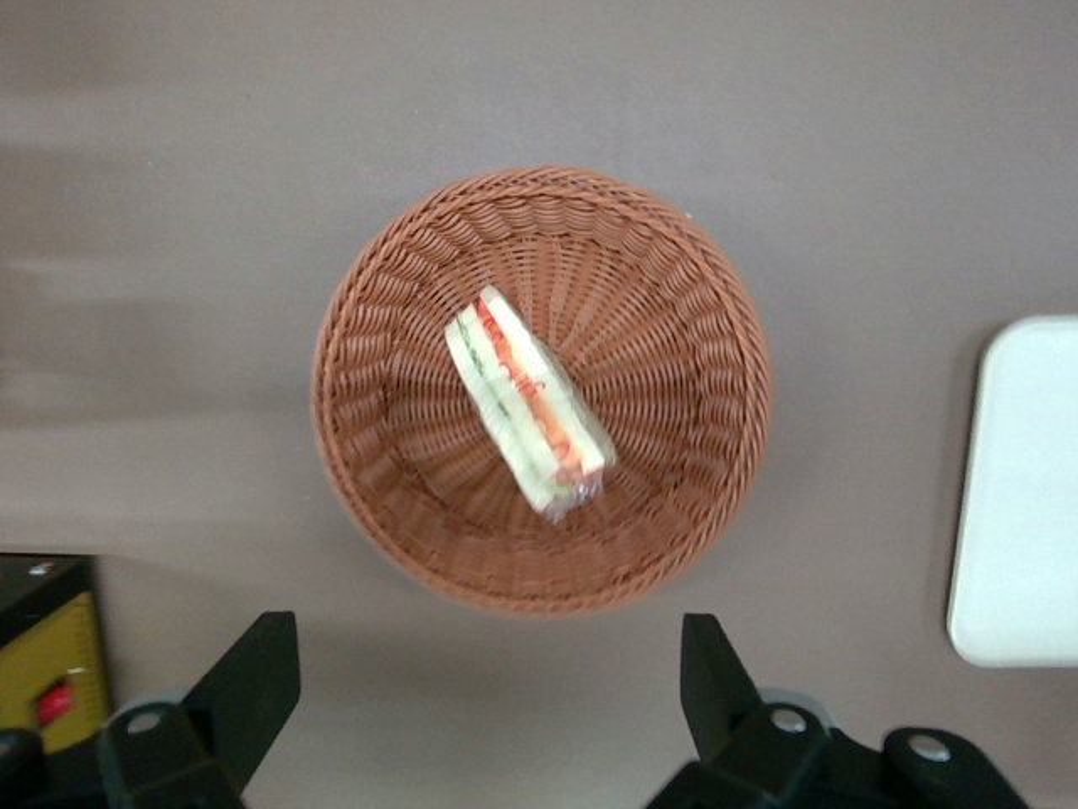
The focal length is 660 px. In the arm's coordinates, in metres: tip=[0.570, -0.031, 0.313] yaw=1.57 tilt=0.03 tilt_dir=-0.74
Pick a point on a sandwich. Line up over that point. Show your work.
Sandwich: at (526, 425)
Spot straight below the gripper: (527, 439)
Offset right in the picture ≈ -0.001 m
Offset up in the picture ≈ 0.007 m
Picture right, in the arm's axes = (cos(yaw), sin(yaw)) = (cos(1.57), sin(1.57)) = (0.001, 1.000)
Picture up, in the arm's axes = (-sin(yaw), cos(yaw)) = (-1.000, 0.001)
Move = offset right × picture right + offset up × picture up = -0.001 × (0.001, 1.000) + 0.007 × (-1.000, 0.001) = (-0.007, -0.001) m
New position = tip + move = (0.570, -0.031) + (-0.007, -0.001) = (0.563, -0.032) m
Length of the move = √((-0.007)² + (-0.001)²) = 0.007 m
Already lined up (within 0.02 m)? 0.007 < 0.02, so yes
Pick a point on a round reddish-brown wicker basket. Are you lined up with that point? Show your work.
Round reddish-brown wicker basket: at (362, 422)
Spot straight below the gripper: (527, 439)
Offset right in the picture ≈ -0.116 m
Offset up in the picture ≈ -0.007 m (measured parallel to the ground, though from here the point appears above the landing spot)
Picture right, in the arm's axes = (cos(yaw), sin(yaw)) = (cos(1.57), sin(1.57)) = (0.001, 1.000)
Picture up, in the arm's axes = (-sin(yaw), cos(yaw)) = (-1.000, 0.001)
Move = offset right × picture right + offset up × picture up = -0.116 × (0.001, 1.000) + (-0.007) × (-1.000, 0.001) = (0.007, -0.116) m
New position = tip + move = (0.570, -0.031) + (0.007, -0.116) = (0.577, -0.147) m
Length of the move = √(0.007² + (-0.116)²) = 0.116 m
Lined up (within 0.02 m)? 0.116 ≥ 0.02, so no
